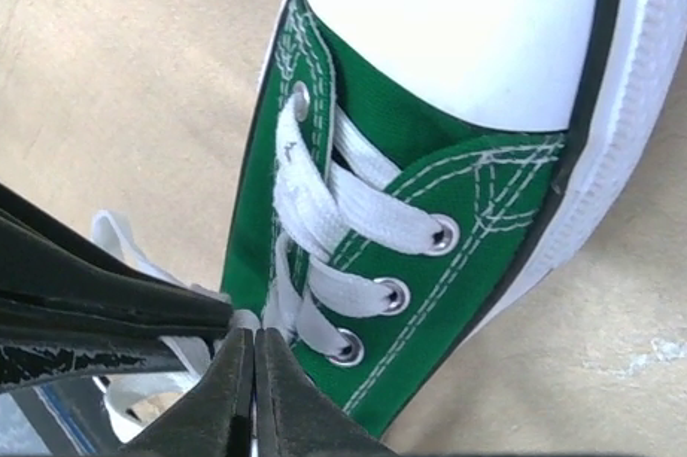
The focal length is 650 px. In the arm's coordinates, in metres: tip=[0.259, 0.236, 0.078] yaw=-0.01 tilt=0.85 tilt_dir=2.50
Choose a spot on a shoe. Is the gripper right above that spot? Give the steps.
Shoe: pixel (483, 30)
Spot straight below the gripper: (289, 318)
Error right in the picture ≈ 0.035 m
Error up in the picture ≈ 0.067 m
Picture right, in the arm's axes = (cos(yaw), sin(yaw)) = (cos(-0.01), sin(-0.01)) = (1.000, -0.010)
Picture up, in the arm's axes = (-sin(yaw), cos(yaw)) = (0.010, 1.000)
Move = error right × picture right + error up × picture up = 0.035 × (1.000, -0.010) + 0.067 × (0.010, 1.000) = (0.036, 0.067) m
Target = tip + move = (0.259, 0.236) + (0.036, 0.067) = (0.295, 0.303) m
Length of the move = √(0.036² + 0.067²) = 0.076 m
Lined up (within 0.02 m)? 0.076 ≥ 0.02, so no
